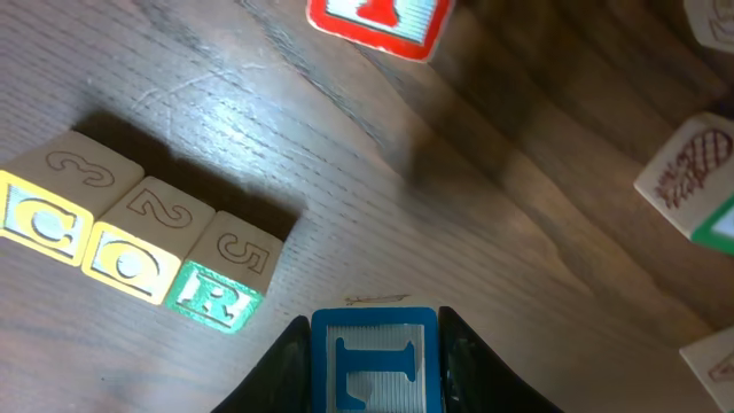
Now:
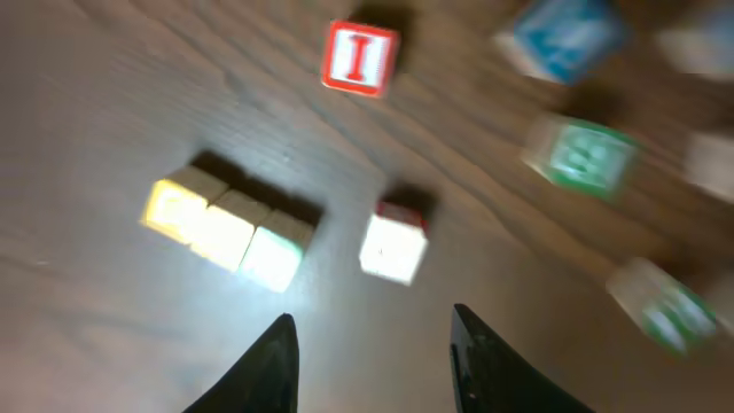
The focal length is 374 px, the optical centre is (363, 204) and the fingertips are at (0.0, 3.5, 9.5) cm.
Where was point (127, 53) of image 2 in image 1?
out of view
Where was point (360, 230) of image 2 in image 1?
[353, 247]
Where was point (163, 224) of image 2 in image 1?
[27, 234]
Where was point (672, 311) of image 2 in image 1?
out of view
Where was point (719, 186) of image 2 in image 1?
out of view
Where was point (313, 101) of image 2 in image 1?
[288, 42]
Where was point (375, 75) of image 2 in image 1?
[421, 17]
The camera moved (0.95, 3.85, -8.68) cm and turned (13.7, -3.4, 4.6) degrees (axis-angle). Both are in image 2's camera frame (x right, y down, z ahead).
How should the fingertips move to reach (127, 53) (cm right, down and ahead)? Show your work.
Same point in image 1: out of view, so can't triangulate
Depth: about 20.8 cm
Right of the camera: about -13.3 cm
Down from the camera: about -8.5 cm
Offset = (right, down, depth) - fingertips = (-13.3, -8.5, 20.8) - (0.0, 3.5, 9.5) = (-13.3, -12.0, 11.3) cm
Between the fingers? no
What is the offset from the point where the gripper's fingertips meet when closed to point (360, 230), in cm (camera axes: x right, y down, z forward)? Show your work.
Same point in image 1: (353, 247)
Lens distortion: small
With the camera's turn undone = (353, 247) rotated by (-13.7, 3.4, -4.6) degrees = (383, 342)
Shift in y = 342 - 230 = 112 px
Pixels from centre = 342 - 204 = 138 px
Depth = (focal length * move down - pixels from centre * move ahead) / shift = (374 * 3.85 - 138 * (-8.68)) / 112 = (1439.9 - (-1197.84)) / 112 = 2637.74 / 112 = 23.6 cm
Right of the camera = (x - centre x) * depth / focal length = (360 - 363) * 23.6 / 374 = -0.2 cm
Down from the camera = (y - centre y) * depth / focal length = (230 - 204) * 23.6 / 374 = 1.6 cm
Offset = (right, down, depth) - fingertips = (-0.2, 1.6, 23.6) - (0.0, 3.5, 9.5) = (-0.2, -1.9, 14.1) cm
Between the fingers? no
